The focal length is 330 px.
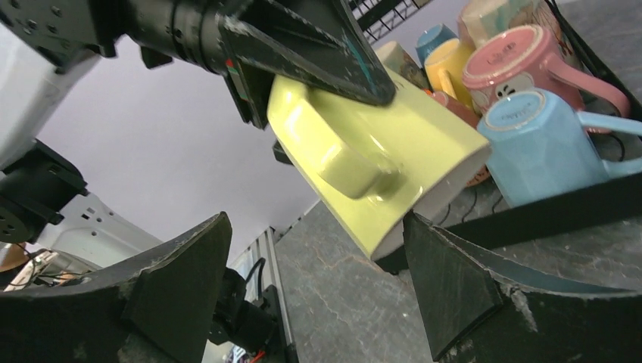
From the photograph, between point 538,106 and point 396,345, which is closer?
point 538,106

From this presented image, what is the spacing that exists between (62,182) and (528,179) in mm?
482

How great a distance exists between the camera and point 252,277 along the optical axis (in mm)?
690

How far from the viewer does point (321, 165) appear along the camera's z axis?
0.123 meters

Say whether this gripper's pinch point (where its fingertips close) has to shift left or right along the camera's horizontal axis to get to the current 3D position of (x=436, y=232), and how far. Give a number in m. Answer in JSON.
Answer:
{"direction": "right", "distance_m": 0.041}

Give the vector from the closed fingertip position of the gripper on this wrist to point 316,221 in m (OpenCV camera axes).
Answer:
(-0.005, 0.062, 0.517)

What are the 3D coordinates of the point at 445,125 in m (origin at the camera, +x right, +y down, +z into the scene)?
(0.055, -0.025, 0.142)

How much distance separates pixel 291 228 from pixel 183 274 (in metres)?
0.675

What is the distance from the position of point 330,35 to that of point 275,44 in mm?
30

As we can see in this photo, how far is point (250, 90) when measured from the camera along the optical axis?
0.186 m

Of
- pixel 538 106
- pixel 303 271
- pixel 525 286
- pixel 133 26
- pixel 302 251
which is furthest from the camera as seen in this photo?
pixel 302 251

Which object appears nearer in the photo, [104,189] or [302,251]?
[302,251]

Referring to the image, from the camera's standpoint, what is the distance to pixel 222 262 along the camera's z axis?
133mm

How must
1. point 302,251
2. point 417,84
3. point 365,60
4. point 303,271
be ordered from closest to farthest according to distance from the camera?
point 365,60, point 417,84, point 303,271, point 302,251

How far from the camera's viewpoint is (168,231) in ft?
2.461

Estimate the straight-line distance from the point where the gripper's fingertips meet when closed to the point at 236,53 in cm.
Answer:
8.9

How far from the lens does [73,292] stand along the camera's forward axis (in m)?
0.060

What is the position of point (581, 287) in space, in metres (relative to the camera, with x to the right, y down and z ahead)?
(0.053, 0.021, 0.065)

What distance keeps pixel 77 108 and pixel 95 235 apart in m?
0.372

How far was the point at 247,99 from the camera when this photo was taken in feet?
0.647

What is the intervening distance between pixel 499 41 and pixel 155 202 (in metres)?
0.694

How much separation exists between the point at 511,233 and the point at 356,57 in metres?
0.248

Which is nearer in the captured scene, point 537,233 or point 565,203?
point 565,203

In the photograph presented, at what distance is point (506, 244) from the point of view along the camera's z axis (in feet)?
1.048

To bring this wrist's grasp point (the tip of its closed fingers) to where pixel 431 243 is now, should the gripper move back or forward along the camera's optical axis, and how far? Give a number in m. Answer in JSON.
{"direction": "back", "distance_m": 0.038}

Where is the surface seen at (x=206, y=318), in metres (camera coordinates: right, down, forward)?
(-0.040, 0.048, 0.115)

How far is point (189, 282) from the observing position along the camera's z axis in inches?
3.98
